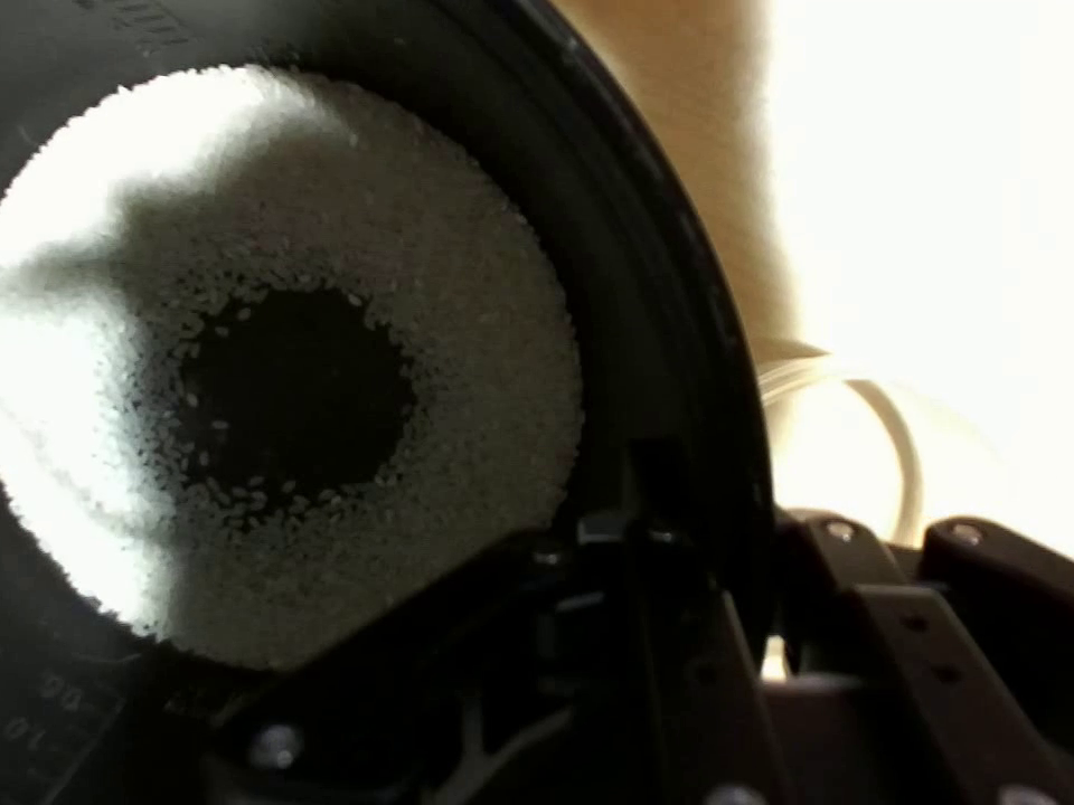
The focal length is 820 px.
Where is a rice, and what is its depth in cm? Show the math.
Pixel: (243, 186)
Edge pixels: (6, 491), (511, 205)
Apparent size = √((511 − 6)² + (491 − 205)²) = 580 px
Physical size ≈ 15.7 cm
Depth = focal length × physical size / apparent size = 820 × 15.7 / 580 = 22.2 cm
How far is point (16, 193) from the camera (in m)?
0.21
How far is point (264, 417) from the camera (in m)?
0.23
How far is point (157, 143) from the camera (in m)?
0.20
